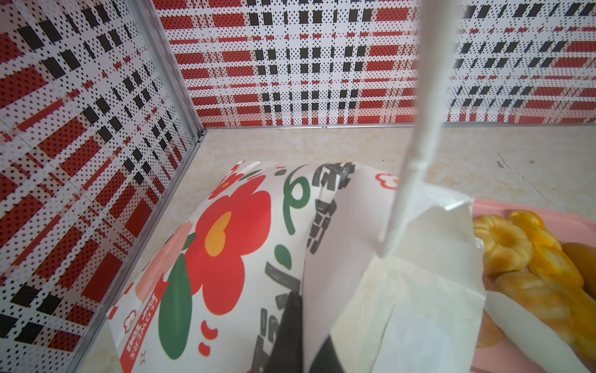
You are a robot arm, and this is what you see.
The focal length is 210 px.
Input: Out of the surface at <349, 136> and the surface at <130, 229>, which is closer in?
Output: The surface at <130, 229>.
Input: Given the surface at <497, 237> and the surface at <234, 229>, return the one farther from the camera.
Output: The surface at <497, 237>.
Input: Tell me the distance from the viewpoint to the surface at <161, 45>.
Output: 46.7 centimeters.
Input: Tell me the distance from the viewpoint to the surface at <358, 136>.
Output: 56.5 centimeters.
